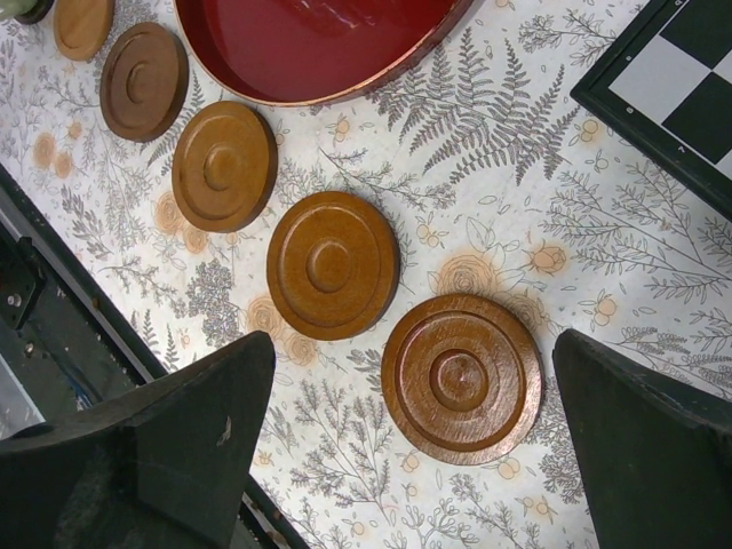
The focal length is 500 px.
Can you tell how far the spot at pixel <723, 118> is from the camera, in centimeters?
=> About 23.5 cm from the camera.
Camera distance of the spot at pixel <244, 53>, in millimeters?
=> Approximately 426 mm.
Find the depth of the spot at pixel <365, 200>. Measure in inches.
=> Somewhere near 13.9 in.
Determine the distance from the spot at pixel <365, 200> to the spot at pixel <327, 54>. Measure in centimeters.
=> I'd say 12.2 cm.
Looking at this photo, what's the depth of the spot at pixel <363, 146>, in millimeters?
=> 368 mm, roughly.
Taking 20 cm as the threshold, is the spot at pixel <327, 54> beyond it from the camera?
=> Yes.
